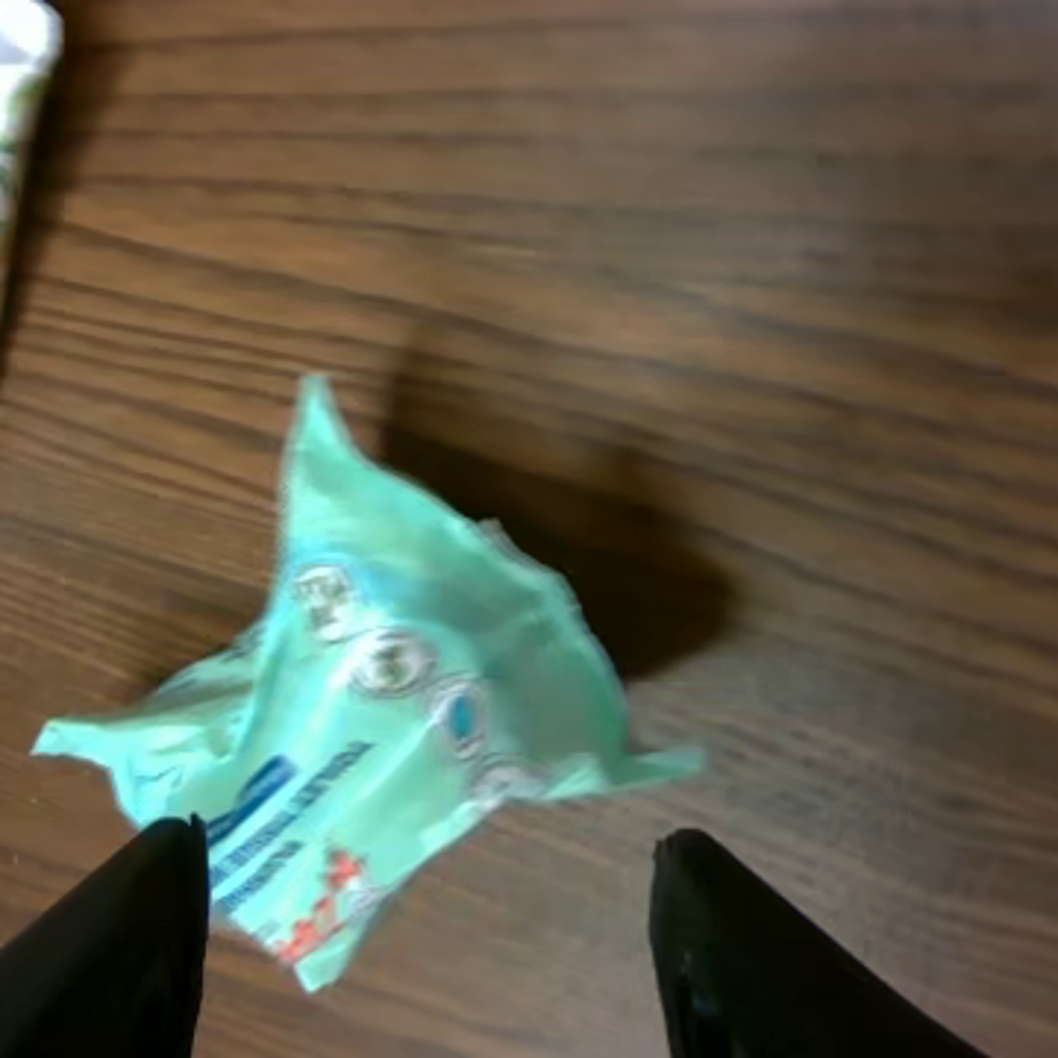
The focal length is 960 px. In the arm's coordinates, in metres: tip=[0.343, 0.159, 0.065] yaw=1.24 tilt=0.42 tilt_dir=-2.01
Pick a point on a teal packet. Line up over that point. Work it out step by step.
Teal packet: pixel (412, 703)
Spot straight below the gripper: (561, 668)
Offset right in the image ≈ -0.016 m
Offset up in the image ≈ -0.002 m
Image right, in the arm's axes = (cos(yaw), sin(yaw)) = (cos(1.24), sin(1.24)) = (0.325, 0.946)
Image up, in the arm's axes = (-sin(yaw), cos(yaw)) = (-0.946, 0.325)
Move = offset right × image right + offset up × image up = -0.016 × (0.325, 0.946) + (-0.002) × (-0.946, 0.325) = (-0.003, -0.016) m
Goal = tip + move = (0.343, 0.159) + (-0.003, -0.016) = (0.340, 0.143) m
Length of the move = √((-0.003)² + (-0.016)²) = 0.016 m
Already lined up (within 0.02 m)? 0.016 < 0.02, so yes
